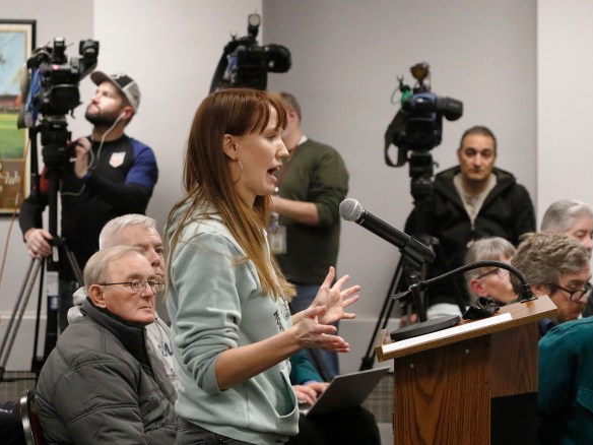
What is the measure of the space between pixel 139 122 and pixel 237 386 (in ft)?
17.3

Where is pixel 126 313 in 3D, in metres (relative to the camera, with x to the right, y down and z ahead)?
(-0.44, 0.23, 4.23)

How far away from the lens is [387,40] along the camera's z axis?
30.0ft

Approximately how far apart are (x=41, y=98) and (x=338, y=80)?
267 centimetres

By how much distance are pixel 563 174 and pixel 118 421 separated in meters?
5.05

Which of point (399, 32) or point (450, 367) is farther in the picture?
point (399, 32)

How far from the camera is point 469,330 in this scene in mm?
2742

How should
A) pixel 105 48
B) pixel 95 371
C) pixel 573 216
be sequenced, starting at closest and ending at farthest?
pixel 95 371, pixel 573 216, pixel 105 48

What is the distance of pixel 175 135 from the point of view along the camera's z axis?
797 centimetres

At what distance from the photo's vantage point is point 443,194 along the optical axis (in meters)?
7.68

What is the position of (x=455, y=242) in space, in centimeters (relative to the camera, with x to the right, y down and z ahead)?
(73, 9, 755)

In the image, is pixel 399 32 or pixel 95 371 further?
pixel 399 32

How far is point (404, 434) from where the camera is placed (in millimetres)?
2868

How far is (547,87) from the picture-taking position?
851 cm

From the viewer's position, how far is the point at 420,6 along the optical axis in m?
9.13

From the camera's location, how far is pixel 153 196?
8.00 meters

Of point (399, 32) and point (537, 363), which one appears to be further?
point (399, 32)

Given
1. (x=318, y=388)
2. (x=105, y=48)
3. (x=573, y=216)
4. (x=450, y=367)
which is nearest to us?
(x=450, y=367)

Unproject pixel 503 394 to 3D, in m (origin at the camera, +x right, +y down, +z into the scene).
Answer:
(0.36, 0.30, 2.88)

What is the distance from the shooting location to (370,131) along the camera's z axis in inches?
360

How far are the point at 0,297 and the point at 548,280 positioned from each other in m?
5.23

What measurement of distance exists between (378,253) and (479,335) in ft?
20.9

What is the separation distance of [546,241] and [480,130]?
3282 mm
